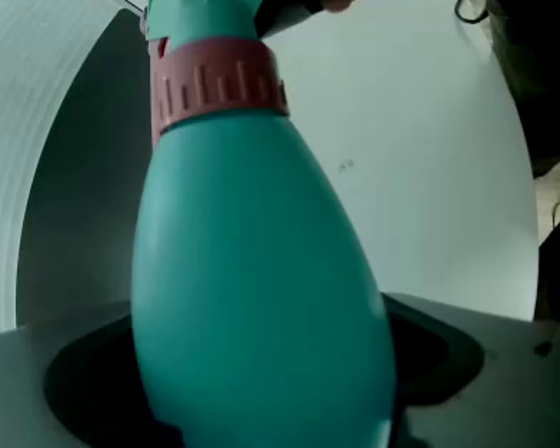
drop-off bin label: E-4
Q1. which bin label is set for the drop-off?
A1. The drop-off bin label is E-4.

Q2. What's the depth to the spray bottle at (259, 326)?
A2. 53 millimeters

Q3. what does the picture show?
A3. A close-up wrist camera view of a teal spray bottle with a reddish collar in front of a pale surface, with dark gripper parts near the bottom.

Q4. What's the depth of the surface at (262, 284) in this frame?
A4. 55 millimeters

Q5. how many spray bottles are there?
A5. There is one spray bottle.

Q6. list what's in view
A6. A teal spray bottle with a reddish collar, a pale surface behind it, and dark gripper parts at the bottom edge.

